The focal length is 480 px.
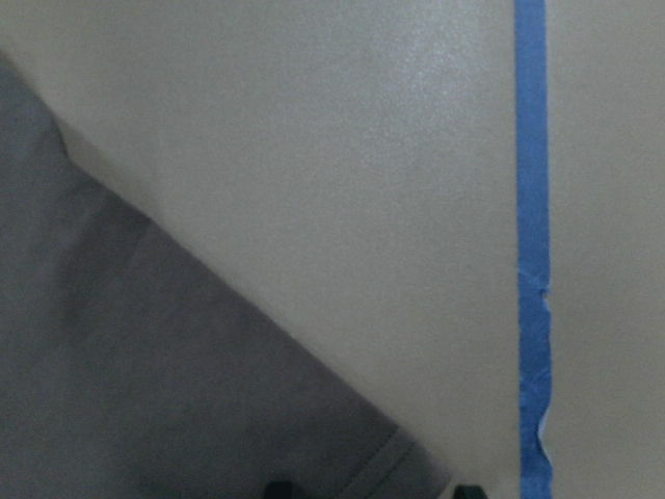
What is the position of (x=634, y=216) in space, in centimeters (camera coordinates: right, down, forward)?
(9.5, -1.0, 15.1)

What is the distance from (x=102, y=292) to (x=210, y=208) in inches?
1.73

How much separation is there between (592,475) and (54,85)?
0.21 metres

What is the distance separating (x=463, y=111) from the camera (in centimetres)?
15.5

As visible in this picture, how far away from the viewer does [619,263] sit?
0.15 metres

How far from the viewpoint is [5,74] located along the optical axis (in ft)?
0.52

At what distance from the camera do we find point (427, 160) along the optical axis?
0.505 feet

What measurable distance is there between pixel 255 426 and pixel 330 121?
10.0 cm

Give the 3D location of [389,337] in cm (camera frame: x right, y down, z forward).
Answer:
(1.7, 2.8, 15.1)

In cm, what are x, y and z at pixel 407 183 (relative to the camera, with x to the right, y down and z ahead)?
(2.4, -2.1, 15.4)

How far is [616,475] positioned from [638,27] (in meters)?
0.14

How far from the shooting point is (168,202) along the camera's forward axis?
0.15 m

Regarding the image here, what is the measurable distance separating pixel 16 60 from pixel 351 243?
127 millimetres

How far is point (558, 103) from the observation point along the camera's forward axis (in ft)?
0.51

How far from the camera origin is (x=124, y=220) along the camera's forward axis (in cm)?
15.5

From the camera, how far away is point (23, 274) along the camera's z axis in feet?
0.50

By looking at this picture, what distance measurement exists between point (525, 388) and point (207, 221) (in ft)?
0.37

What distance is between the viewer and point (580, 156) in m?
0.15
